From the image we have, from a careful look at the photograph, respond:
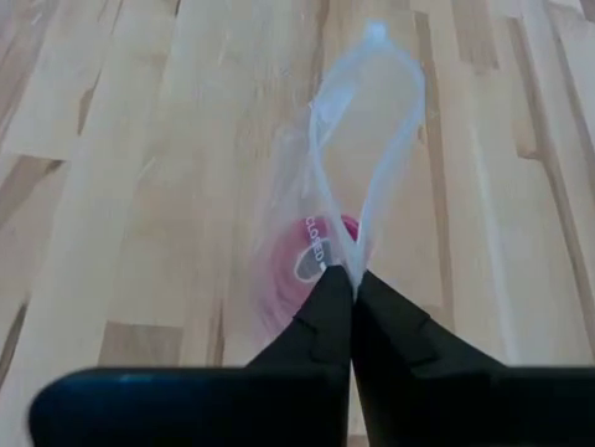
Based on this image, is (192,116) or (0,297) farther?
(192,116)

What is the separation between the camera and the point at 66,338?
23.1cm

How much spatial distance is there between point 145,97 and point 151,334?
17.3 centimetres

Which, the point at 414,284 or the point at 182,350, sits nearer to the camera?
the point at 182,350

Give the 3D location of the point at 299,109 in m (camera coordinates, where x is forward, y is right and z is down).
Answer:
(0.324, 0.002, -0.092)

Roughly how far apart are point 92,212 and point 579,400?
0.909 ft

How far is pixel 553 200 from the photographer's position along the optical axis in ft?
1.113

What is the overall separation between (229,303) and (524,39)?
40.7 cm

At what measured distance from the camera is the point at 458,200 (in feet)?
1.050

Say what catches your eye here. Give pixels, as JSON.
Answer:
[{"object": "roll", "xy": [301, 253]}]

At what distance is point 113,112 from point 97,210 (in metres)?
0.077

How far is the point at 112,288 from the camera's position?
0.246m

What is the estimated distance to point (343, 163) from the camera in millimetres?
314

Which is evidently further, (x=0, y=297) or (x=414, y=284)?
(x=414, y=284)

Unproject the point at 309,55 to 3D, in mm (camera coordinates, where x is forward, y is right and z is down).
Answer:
(348, 11, -146)

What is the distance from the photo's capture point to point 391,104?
34.5 centimetres

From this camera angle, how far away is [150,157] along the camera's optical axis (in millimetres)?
284

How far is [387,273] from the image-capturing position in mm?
284
